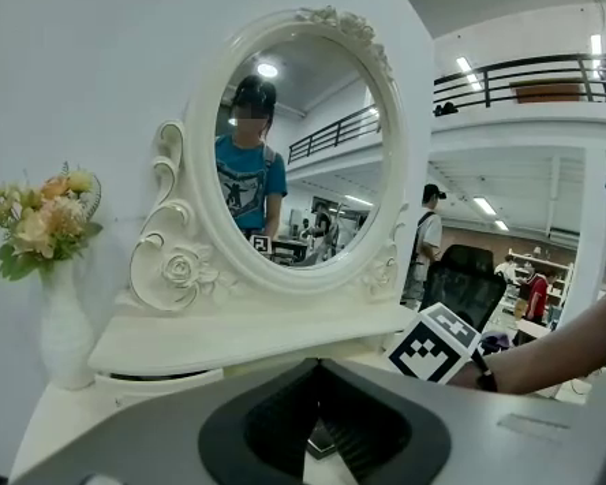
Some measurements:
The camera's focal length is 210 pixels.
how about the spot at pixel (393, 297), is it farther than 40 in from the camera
nope
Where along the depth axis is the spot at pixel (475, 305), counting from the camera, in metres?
about 0.948 m
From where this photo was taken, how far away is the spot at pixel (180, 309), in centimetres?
about 32.6 cm
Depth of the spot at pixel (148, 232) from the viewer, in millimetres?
about 289 mm
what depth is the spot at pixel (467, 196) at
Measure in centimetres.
about 348.6 cm
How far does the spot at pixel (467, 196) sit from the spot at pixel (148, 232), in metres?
about 4.907 m
